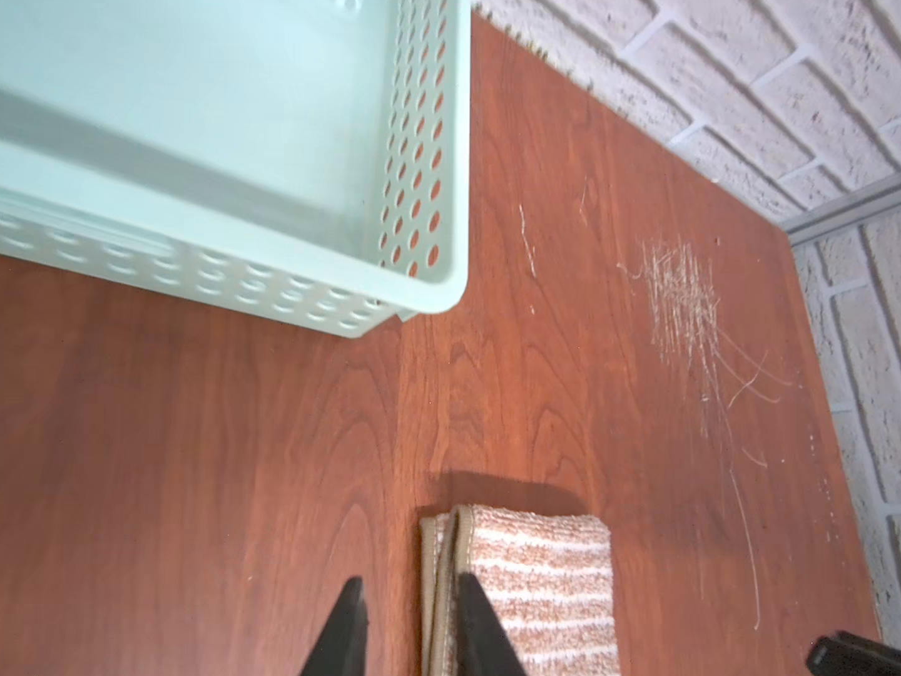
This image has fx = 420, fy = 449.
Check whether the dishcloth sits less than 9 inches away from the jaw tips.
yes

